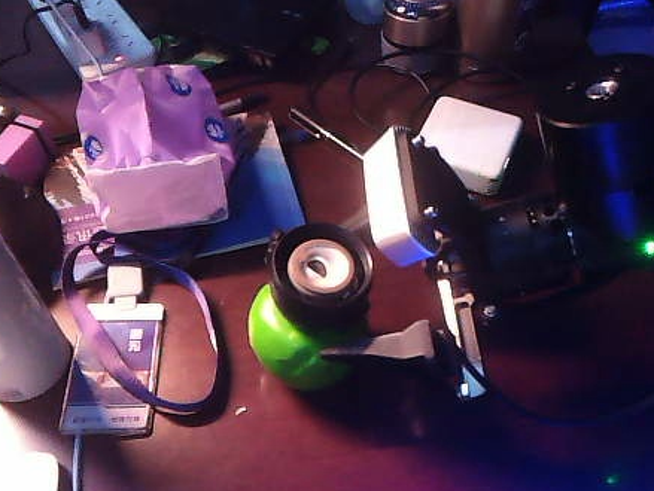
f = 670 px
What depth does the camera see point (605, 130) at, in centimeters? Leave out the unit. 31.8
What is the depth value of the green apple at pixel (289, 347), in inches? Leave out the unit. 16.7
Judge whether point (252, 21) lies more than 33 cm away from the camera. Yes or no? yes
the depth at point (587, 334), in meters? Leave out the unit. 0.501
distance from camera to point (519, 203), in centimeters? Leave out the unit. 39.1
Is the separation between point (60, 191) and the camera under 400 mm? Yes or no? no
